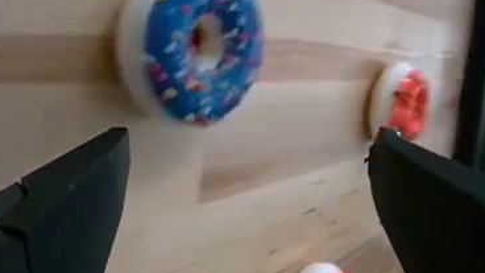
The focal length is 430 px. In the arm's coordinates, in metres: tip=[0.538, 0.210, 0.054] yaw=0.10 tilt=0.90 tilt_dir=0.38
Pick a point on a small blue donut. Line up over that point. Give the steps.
Small blue donut: pixel (192, 39)
Where the gripper would land: (161, 130)
Offset right in the image ≈ -0.004 m
Offset up in the image ≈ 0.029 m
Image right, in the arm's axes = (cos(yaw), sin(yaw)) = (cos(0.10), sin(0.10)) = (0.995, 0.100)
Image up, in the arm's axes = (-sin(yaw), cos(yaw)) = (-0.100, 0.995)
Move = offset right × image right + offset up × image up = -0.004 × (0.995, 0.100) + 0.029 × (-0.100, 0.995) = (-0.007, 0.028) m
Target = tip + move = (0.538, 0.210) + (-0.007, 0.028) = (0.531, 0.238) m
Length of the move = √((-0.007)² + 0.028²) = 0.029 m
Already lined up (within 0.02 m)? 0.029 ≥ 0.02, so no
